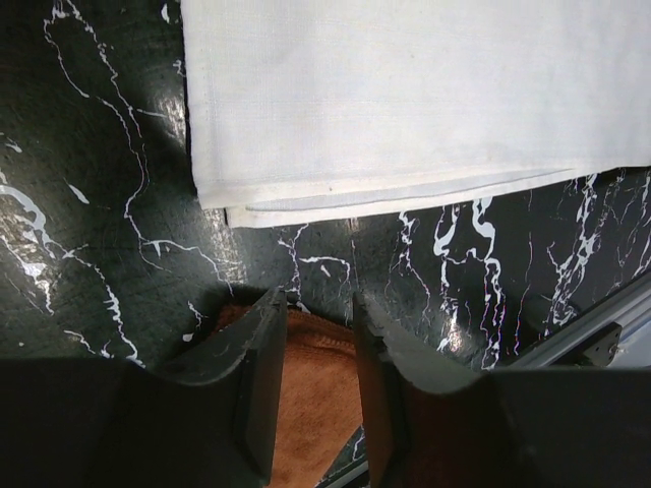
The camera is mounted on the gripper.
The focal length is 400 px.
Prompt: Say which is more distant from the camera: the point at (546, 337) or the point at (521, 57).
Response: point at (546, 337)

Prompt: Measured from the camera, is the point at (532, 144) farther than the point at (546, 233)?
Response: no

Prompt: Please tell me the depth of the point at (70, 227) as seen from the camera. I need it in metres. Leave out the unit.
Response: 0.176

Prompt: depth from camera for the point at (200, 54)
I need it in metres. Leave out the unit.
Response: 0.174

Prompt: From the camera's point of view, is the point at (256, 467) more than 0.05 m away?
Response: yes

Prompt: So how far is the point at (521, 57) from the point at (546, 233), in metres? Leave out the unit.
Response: 0.165

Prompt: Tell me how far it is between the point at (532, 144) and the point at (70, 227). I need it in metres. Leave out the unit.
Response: 0.308

